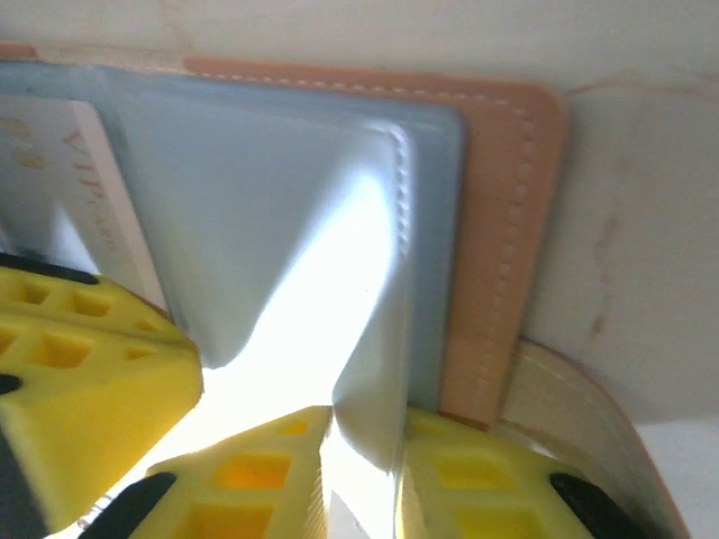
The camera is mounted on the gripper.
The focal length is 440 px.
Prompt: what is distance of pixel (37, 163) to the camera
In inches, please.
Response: 4.1 in

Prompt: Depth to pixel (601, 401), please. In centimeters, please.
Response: 6.8 cm

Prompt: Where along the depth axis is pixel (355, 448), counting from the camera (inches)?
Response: 4.1 in

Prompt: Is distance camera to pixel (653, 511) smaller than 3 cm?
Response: No

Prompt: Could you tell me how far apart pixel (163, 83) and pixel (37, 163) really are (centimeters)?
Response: 5.1 cm

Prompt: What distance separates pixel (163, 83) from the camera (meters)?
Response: 0.078 m

